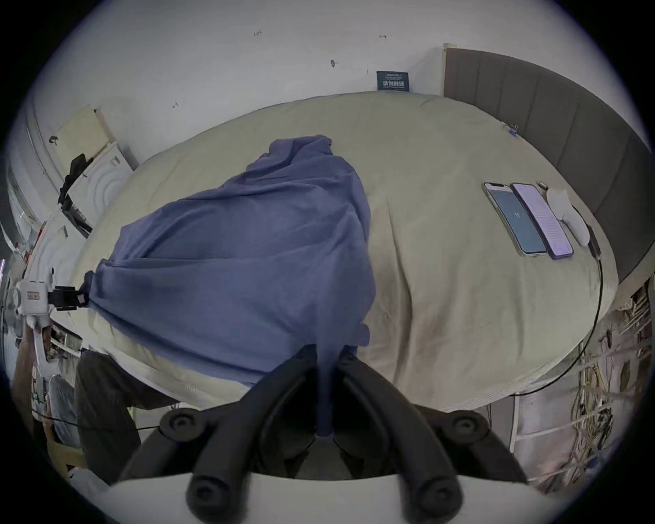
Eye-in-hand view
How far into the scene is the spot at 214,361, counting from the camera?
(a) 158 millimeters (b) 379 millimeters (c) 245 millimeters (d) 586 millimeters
a
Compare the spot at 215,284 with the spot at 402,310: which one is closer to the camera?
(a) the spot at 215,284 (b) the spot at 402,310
b
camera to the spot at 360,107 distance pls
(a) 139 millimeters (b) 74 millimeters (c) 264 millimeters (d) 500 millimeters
d
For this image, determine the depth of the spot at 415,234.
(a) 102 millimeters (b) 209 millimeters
b
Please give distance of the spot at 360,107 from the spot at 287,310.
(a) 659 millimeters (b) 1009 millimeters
a
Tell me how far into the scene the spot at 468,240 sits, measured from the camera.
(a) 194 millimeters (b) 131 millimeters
a
